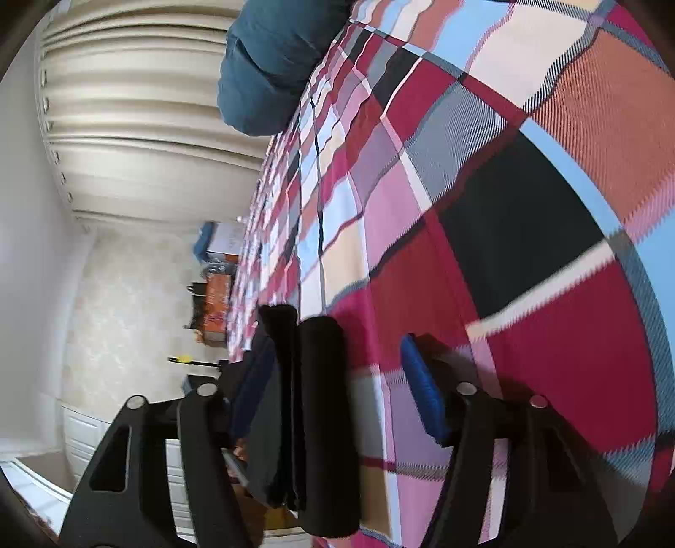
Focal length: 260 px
Figure out the depth difference between the surface at (125, 175) and the closer surface at (475, 113)
Reply in plain English.
Answer:
The distance from the camera to the surface at (125, 175) exceeds that to the surface at (475, 113) by 127.9 centimeters.
How far is the surface at (365, 314) from where the picture was taken? Reply in plain English.
Answer:
The range from the camera to the surface at (365, 314) is 16.4 centimeters.
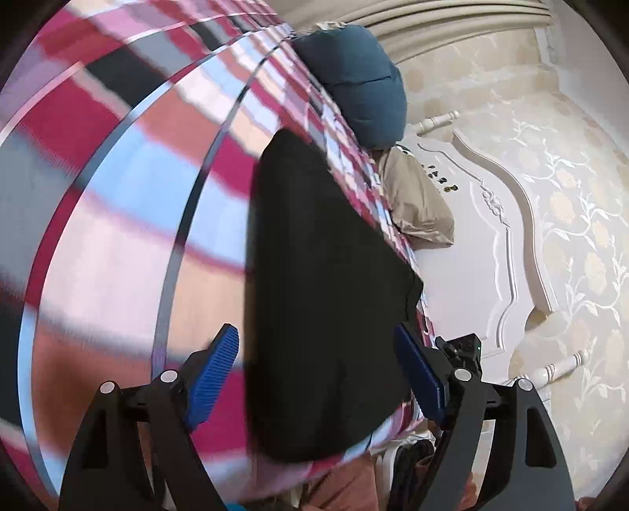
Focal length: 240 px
How far is the surface at (405, 80) from where the picture was taken? Reply in plain English.
Answer:
The range from the camera to the surface at (405, 80) is 119.5 centimeters.
